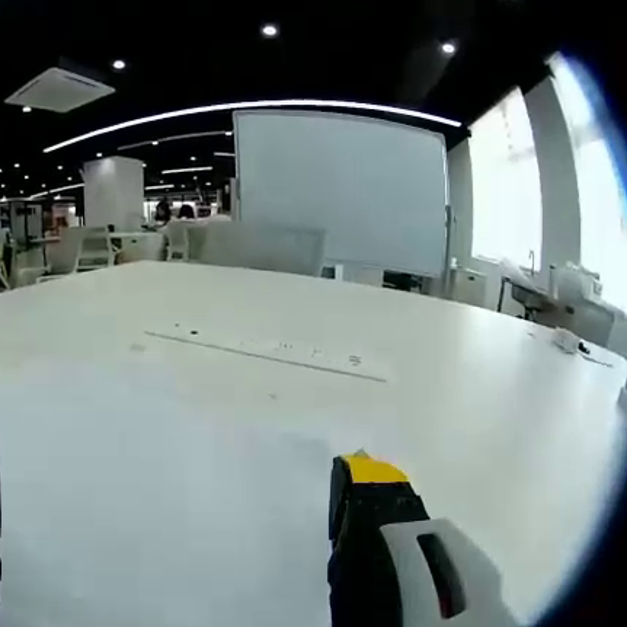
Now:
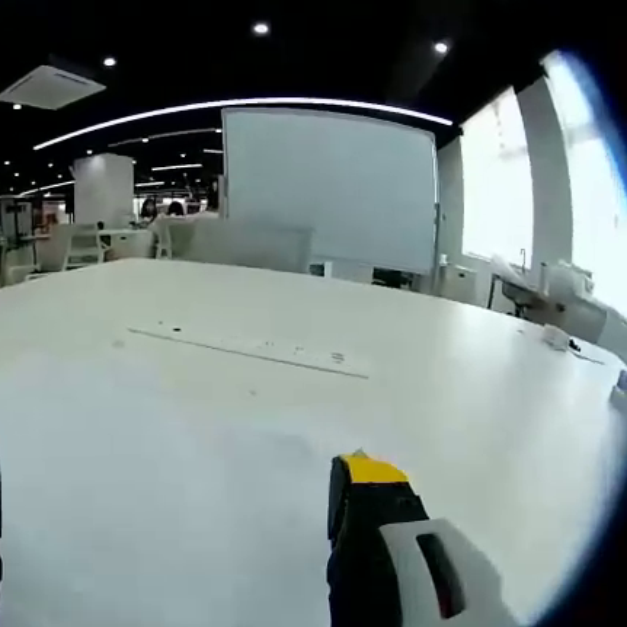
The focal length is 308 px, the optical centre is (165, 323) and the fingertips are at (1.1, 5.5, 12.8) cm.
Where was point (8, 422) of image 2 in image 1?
[21, 424]
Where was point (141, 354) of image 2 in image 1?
[155, 356]
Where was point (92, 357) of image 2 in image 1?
[104, 359]
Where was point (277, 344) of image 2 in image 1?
[295, 346]
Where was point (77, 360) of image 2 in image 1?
[93, 362]
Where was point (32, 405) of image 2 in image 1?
[47, 407]
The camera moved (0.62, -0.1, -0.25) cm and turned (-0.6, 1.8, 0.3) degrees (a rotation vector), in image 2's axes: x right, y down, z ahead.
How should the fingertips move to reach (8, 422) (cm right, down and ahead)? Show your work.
Same point in image 1: (21, 424)
Lens distortion: too large to triangulate
Estimated depth: about 20.9 cm
Right of the camera: about -12.3 cm
Down from the camera: about 7.7 cm
From the fingertips = (right, down, depth) - fingertips = (-12.3, 7.7, 20.9) - (1.1, 5.5, 12.8) = (-13.4, 2.2, 8.1) cm
Would closing now pinch that exact spot? no
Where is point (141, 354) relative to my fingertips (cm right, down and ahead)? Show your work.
Same point in image 1: (155, 356)
Lens distortion: small
With the camera's turn undone = (155, 356) rotated by (0.6, -1.8, -0.3) degrees = (145, 353)
Disparity in x = 145 - 141 = 4 px, too small to triangulate
Estimated depth: about 33.4 cm
Right of the camera = (x - centre x) * depth / focal length = (141 - 165) * 33.4 / 308 = -2.6 cm
Down from the camera = (y - centre y) * depth / focal length = (354 - 323) * 33.4 / 308 = 3.4 cm
From the fingertips = (right, down, depth) - fingertips = (-2.6, 3.4, 33.4) - (1.1, 5.5, 12.8) = (-3.7, -2.1, 20.6) cm
Would closing now pinch that exact spot? no
